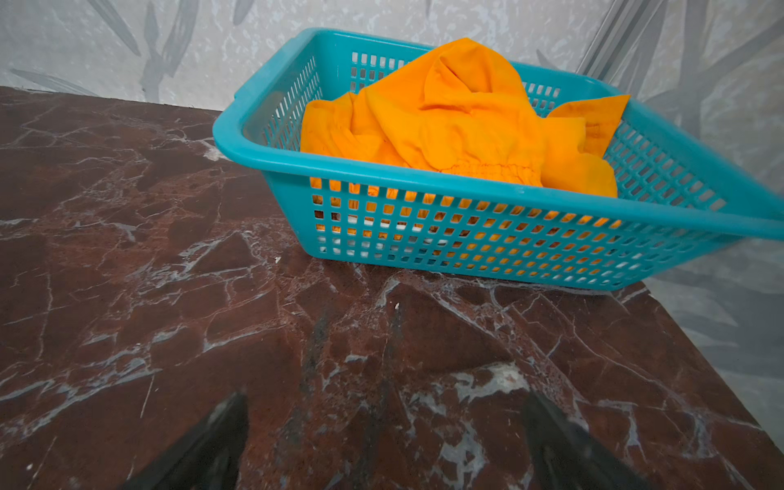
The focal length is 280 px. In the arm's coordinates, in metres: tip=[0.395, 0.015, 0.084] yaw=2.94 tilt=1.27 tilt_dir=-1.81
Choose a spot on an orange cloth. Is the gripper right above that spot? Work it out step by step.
Orange cloth: at (447, 85)
Where the gripper would land: (362, 456)
Gap right in the image ≈ 0.075 m
Gap up in the image ≈ 0.296 m
Image right, in the arm's axes = (cos(yaw), sin(yaw)) = (cos(2.94), sin(2.94)) = (-0.980, 0.200)
Image up, in the arm's axes = (-sin(yaw), cos(yaw)) = (-0.200, -0.980)
Move = gap right · image right + gap up · image up = 0.075 · (-0.980, 0.200) + 0.296 · (-0.200, -0.980) = (-0.133, -0.275) m
Target = tip + move = (0.395, 0.015) + (-0.133, -0.275) = (0.262, -0.260) m
Distance to move = √((-0.133)² + (-0.275)²) = 0.305 m
Lined up (within 0.02 m)? 0.305 ≥ 0.02, so no
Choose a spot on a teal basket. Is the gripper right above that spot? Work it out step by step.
Teal basket: at (368, 213)
Where the gripper would land: (362, 456)
Gap right in the image ≈ -0.005 m, after correcting for the viewing angle (in raw pixels, the point is right of the landing spot)
Gap up in the image ≈ 0.101 m
Image right, in the arm's axes = (cos(yaw), sin(yaw)) = (cos(2.94), sin(2.94)) = (-0.980, 0.200)
Image up, in the arm's axes = (-sin(yaw), cos(yaw)) = (-0.200, -0.980)
Move = gap right · image right + gap up · image up = -0.005 · (-0.980, 0.200) + 0.101 · (-0.200, -0.980) = (-0.015, -0.100) m
Target = tip + move = (0.395, 0.015) + (-0.015, -0.100) = (0.380, -0.085) m
Distance to move = √((-0.015)² + (-0.100)²) = 0.101 m
Lined up (within 0.02 m)? 0.101 ≥ 0.02, so no
